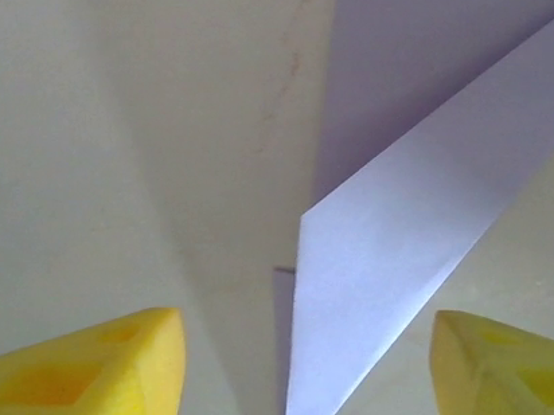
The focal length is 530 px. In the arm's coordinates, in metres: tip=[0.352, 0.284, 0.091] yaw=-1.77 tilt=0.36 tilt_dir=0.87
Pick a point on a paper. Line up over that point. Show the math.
Paper: pixel (383, 237)
Going straight down, the gripper lands at: (386, 189)
Gap right in the picture ≈ 0.000 m
Gap up in the picture ≈ -0.016 m
Picture right, in the arm's axes = (cos(yaw), sin(yaw)) = (cos(-1.77), sin(-1.77)) = (-0.198, -0.980)
Picture up, in the arm's axes = (-sin(yaw), cos(yaw)) = (0.980, -0.198)
Move = gap right · picture right + gap up · picture up = 0.000 · (-0.198, -0.980) + (-0.016) · (0.980, -0.198) = (-0.016, 0.003) m
New position = tip + move = (0.352, 0.284) + (-0.016, 0.003) = (0.336, 0.287) m
Length of the move = √((-0.016)² + 0.003²) = 0.016 m
Lined up before the move (within 0.02 m)? 0.016 < 0.02, so yes
